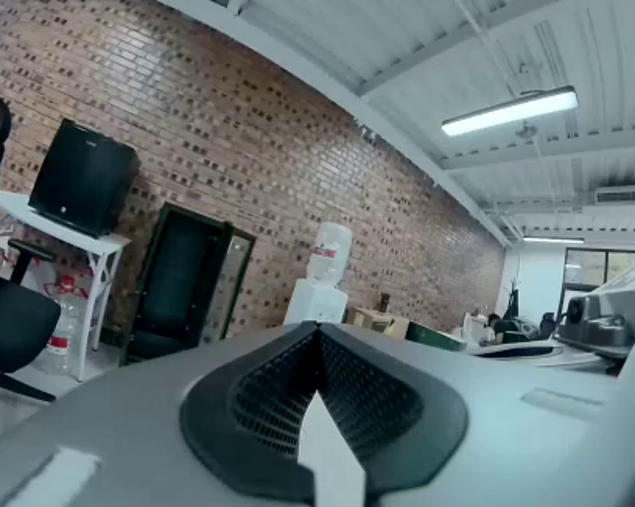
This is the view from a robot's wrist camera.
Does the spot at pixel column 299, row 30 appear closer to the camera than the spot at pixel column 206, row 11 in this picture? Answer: no
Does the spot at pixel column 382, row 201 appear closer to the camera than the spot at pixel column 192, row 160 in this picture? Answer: no
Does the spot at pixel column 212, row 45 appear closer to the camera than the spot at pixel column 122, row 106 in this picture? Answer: no
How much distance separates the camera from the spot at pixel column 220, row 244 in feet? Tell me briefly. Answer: Estimated at 3.9 feet.
